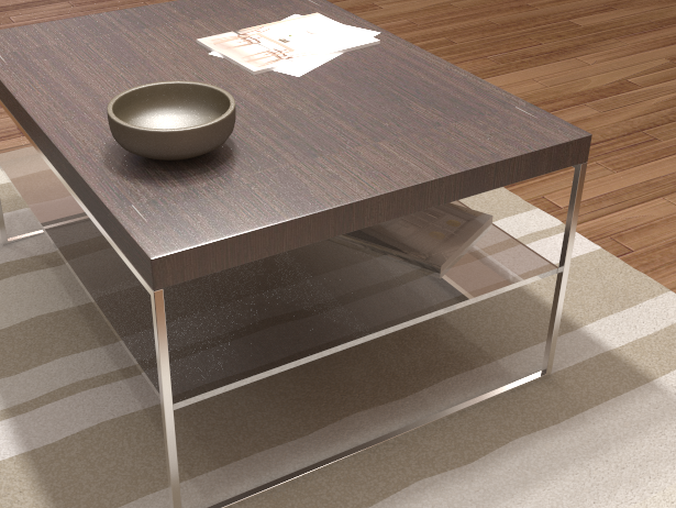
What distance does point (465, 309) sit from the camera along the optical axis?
2.26 meters

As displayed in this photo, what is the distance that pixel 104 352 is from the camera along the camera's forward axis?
2.09 m

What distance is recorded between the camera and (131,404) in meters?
1.95

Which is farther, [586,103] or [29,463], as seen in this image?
[586,103]

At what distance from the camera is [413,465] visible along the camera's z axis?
183 cm

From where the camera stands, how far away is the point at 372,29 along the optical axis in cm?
226

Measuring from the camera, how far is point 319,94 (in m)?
1.92

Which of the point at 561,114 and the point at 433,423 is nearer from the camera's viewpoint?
the point at 433,423

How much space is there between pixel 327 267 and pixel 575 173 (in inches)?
19.7

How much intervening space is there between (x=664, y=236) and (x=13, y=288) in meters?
1.66

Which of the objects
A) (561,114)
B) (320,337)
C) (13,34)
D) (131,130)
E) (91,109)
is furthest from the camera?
(561,114)

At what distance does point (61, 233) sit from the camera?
6.58 feet

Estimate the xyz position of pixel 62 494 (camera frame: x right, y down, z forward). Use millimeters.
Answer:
(-497, 433, 1738)

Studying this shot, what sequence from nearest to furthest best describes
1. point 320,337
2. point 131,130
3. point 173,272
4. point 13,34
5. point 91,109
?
point 173,272 → point 131,130 → point 320,337 → point 91,109 → point 13,34

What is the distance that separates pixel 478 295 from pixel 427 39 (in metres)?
2.23

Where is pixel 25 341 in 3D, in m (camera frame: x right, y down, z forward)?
(-0.69, 0.19, 2.12)

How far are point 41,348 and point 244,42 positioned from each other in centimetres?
81

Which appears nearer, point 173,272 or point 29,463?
point 173,272

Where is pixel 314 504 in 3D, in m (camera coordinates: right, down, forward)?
(-0.04, 0.45, 1.74)

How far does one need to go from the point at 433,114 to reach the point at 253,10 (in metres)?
0.73

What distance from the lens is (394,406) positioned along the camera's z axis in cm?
197

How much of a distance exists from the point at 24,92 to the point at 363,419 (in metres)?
0.93

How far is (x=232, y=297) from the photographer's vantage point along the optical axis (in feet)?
5.97
